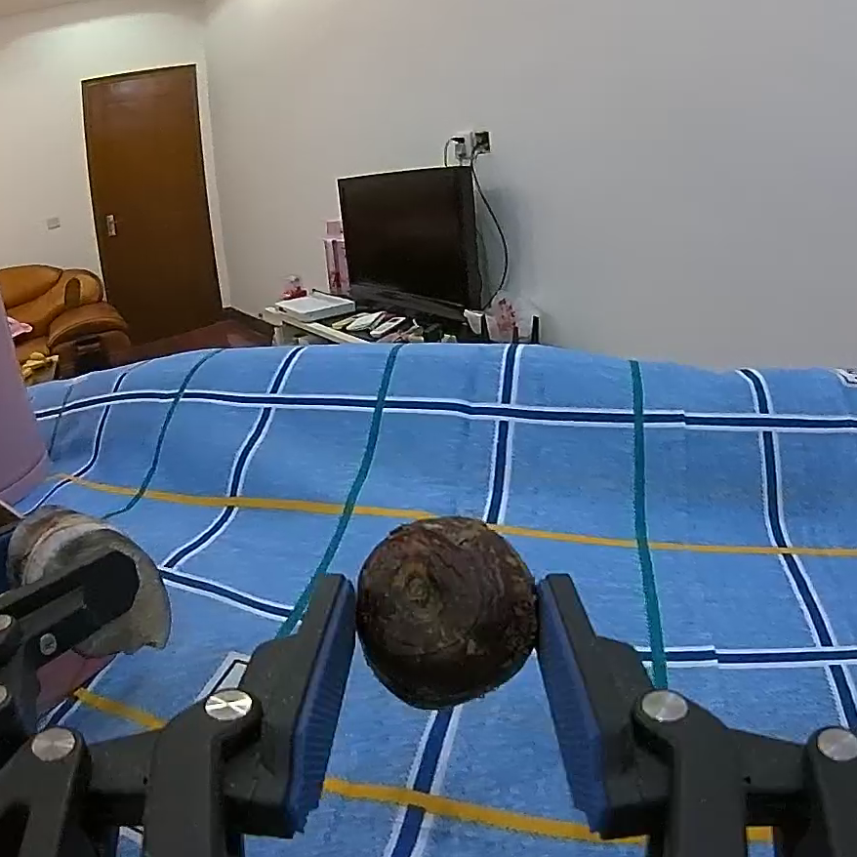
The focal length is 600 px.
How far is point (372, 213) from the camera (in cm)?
205.3
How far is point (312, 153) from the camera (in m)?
2.59
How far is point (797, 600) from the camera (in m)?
0.23
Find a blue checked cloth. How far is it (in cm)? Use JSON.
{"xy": [723, 524], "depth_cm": 28.6}
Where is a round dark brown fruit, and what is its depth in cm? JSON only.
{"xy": [446, 599], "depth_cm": 11.4}
